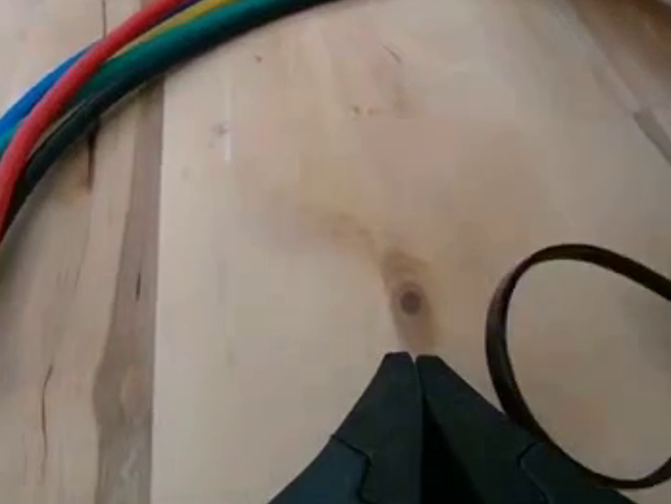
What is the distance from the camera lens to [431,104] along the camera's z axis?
0.553 feet

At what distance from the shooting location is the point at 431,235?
14.2cm

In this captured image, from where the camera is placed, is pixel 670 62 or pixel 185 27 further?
pixel 185 27

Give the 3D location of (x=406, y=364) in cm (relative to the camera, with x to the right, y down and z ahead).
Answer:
(1.2, 1.9, 10.3)

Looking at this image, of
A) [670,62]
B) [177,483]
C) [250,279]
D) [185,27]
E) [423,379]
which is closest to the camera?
[423,379]

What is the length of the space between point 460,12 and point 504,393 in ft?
0.395

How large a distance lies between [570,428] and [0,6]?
22.8 cm

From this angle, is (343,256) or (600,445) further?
(343,256)

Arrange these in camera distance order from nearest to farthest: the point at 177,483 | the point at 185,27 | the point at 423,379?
the point at 423,379 < the point at 177,483 < the point at 185,27

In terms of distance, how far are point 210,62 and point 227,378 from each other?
0.107 metres

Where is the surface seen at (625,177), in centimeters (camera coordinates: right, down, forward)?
(7.0, -1.8, 14.7)

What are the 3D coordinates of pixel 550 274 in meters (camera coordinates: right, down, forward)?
(0.048, 0.005, 0.135)

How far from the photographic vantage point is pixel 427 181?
0.152 m

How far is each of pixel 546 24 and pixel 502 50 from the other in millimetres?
17

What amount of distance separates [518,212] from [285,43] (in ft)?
0.303

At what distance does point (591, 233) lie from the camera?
140mm

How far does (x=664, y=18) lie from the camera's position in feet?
0.577

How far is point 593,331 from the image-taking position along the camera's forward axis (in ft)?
0.416

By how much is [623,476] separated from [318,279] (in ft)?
0.239

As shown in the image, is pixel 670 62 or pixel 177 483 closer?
pixel 177 483

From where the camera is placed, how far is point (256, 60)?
0.190 metres

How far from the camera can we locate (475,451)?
0.230ft

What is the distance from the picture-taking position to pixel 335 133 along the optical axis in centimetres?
16.6
